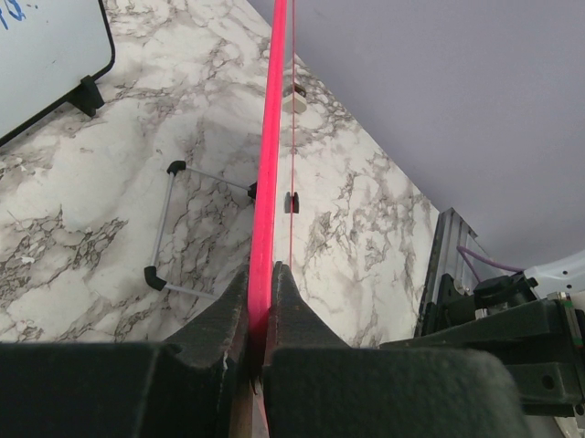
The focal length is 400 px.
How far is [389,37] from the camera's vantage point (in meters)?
0.738

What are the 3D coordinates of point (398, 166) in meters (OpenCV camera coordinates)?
(0.230, -0.114, 0.861)

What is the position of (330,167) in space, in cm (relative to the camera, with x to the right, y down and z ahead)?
(6.2, -8.5, 65.7)

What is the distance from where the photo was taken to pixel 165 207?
0.407 meters

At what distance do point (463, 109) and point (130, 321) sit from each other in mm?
693

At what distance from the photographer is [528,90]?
697mm

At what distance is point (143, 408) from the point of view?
3.0cm

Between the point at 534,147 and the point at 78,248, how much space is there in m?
0.770

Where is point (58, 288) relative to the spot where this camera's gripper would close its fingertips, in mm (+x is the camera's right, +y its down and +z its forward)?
(-176, 35, 158)

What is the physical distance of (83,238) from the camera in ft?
1.113

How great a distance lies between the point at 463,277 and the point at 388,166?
0.258 m

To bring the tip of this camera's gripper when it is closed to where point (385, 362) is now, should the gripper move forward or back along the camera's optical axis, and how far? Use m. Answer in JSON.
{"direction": "back", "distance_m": 0.116}

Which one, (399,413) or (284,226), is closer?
(399,413)

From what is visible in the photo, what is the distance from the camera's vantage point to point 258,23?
2.454 feet

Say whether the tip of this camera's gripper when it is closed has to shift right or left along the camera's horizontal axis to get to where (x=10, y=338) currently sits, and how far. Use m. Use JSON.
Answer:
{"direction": "left", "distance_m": 0.189}

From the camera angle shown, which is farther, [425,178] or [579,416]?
[425,178]

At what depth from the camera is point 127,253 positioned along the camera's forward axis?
0.359m

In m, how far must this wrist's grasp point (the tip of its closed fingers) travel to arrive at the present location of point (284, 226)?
0.364

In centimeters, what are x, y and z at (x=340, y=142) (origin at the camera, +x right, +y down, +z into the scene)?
(8.7, -13.8, 72.2)

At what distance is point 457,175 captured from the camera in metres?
0.825

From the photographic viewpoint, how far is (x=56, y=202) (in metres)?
0.339

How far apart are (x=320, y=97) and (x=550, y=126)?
417 mm

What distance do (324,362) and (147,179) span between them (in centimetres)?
41.5

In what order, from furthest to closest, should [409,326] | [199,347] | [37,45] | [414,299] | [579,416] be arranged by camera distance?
[414,299], [409,326], [37,45], [579,416], [199,347]

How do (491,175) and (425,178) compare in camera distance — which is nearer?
(491,175)

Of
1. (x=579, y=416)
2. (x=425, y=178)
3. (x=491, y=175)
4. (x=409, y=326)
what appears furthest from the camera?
(x=425, y=178)

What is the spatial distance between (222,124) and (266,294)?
1.520 feet
